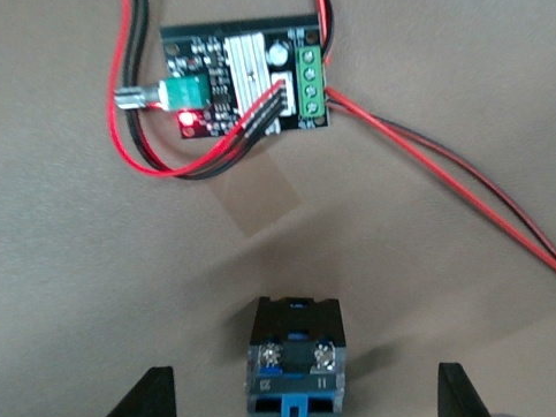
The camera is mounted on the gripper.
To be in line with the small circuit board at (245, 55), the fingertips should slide 0.7 in to the left.
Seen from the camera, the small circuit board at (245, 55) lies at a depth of 5.3 in.
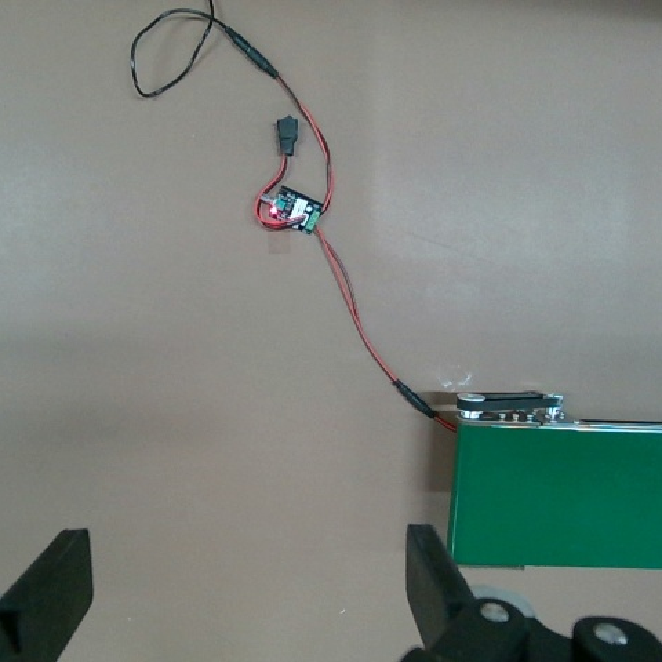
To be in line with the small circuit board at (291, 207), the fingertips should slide 0.6 in to the right.
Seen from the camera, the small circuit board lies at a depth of 22.1 in.
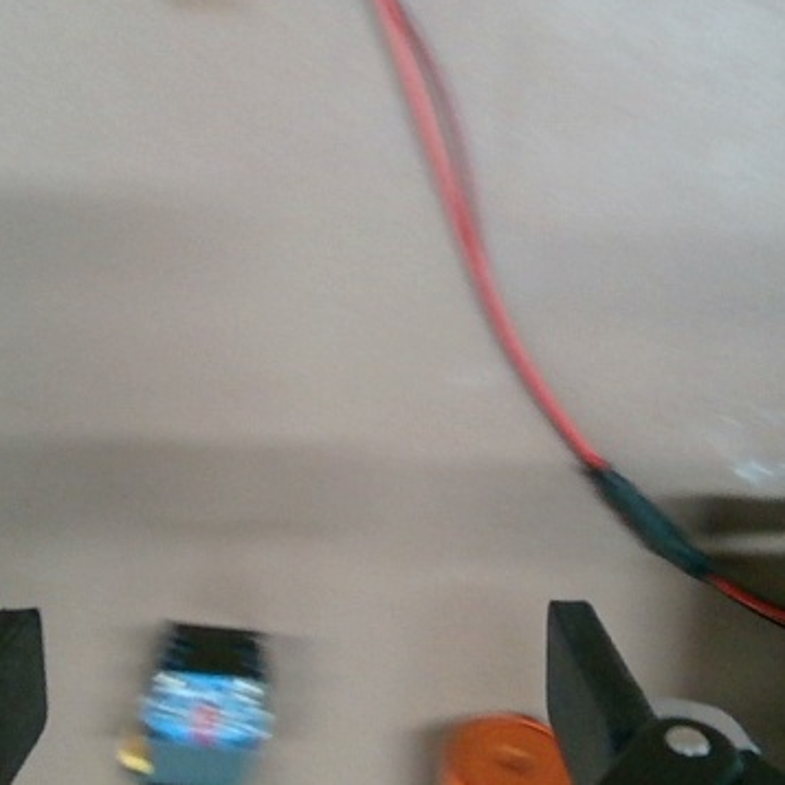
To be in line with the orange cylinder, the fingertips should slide 2.3 in to the right.
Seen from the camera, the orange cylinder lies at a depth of 11.0 in.
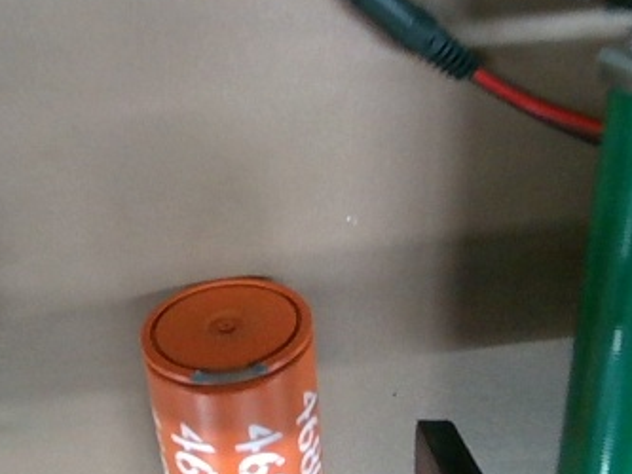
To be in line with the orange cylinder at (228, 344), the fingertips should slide 0.2 in to the right.
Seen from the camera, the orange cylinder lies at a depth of 7.3 in.
